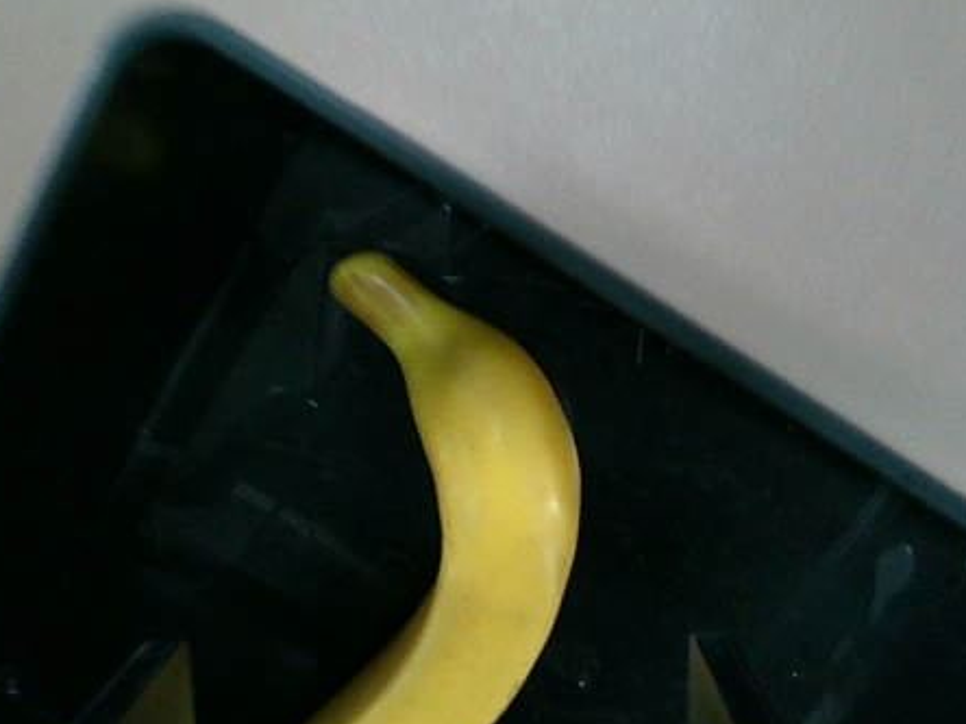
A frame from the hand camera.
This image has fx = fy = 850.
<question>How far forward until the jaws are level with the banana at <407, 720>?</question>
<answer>0.056 meters</answer>
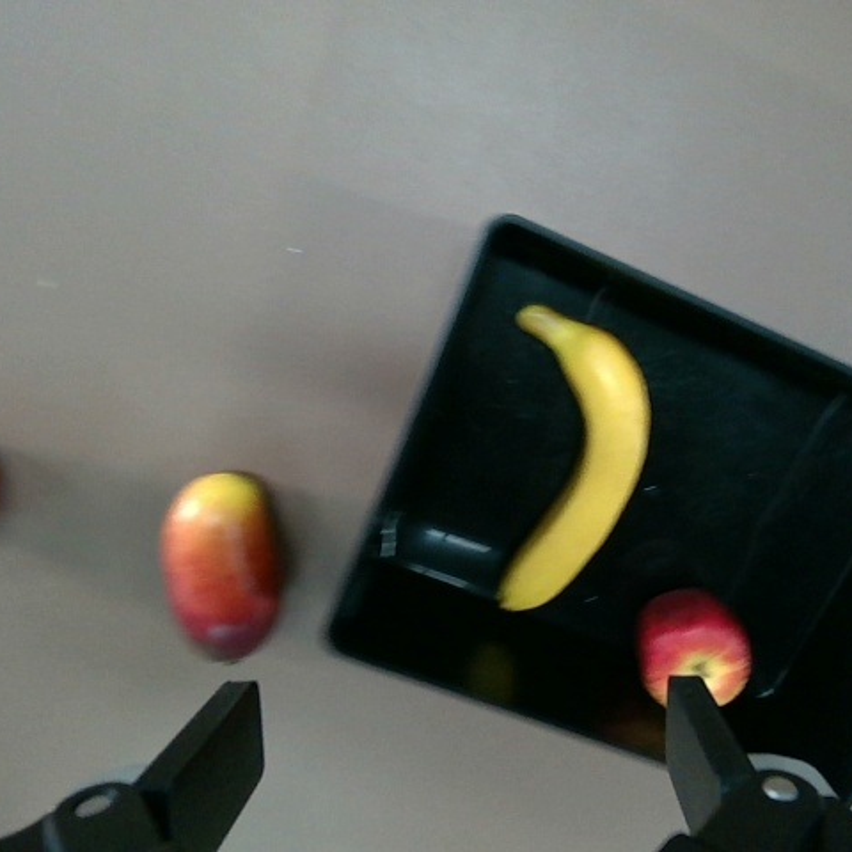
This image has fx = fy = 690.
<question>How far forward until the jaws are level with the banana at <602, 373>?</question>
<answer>0.234 meters</answer>
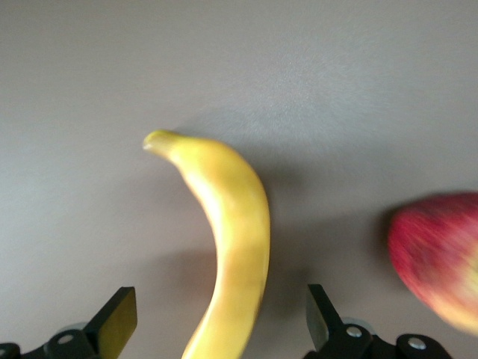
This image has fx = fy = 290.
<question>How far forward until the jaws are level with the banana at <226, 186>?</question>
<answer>0.012 meters</answer>
